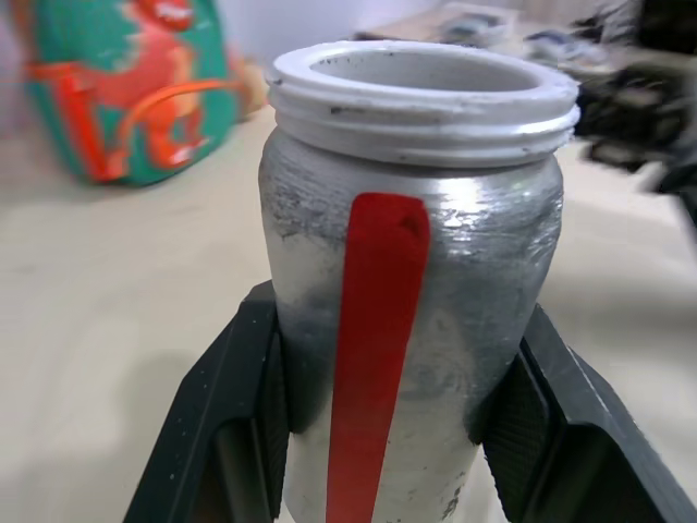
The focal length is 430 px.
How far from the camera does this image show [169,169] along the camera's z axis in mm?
432

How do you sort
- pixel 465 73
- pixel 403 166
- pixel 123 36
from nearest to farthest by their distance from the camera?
pixel 403 166 < pixel 465 73 < pixel 123 36

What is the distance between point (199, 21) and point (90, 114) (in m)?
0.147

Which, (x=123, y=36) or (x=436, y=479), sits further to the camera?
(x=123, y=36)

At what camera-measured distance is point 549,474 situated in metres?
0.062

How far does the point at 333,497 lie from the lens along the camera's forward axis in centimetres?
8.0

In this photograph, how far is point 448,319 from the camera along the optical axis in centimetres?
5.8

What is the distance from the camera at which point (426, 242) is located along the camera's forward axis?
0.179 ft

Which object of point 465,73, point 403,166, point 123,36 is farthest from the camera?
point 123,36

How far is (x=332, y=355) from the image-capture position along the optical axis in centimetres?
6.3

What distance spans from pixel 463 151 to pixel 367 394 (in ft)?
0.122

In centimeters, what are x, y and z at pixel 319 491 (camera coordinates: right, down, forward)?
(-0.5, 4.4, 8.2)

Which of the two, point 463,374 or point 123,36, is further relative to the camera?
point 123,36

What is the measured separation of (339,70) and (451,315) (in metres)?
0.045

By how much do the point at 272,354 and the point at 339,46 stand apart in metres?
0.053

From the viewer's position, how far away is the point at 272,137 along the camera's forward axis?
0.210 feet

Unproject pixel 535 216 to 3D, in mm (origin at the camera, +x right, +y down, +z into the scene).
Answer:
(25, -6, 58)

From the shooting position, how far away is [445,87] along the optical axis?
77 mm

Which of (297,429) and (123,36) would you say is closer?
(297,429)

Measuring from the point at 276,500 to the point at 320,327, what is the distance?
3.2cm

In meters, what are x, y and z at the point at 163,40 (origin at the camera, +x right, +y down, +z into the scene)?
(-0.173, -0.209, 0.398)

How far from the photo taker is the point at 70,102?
37.1cm

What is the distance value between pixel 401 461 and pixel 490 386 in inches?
0.80
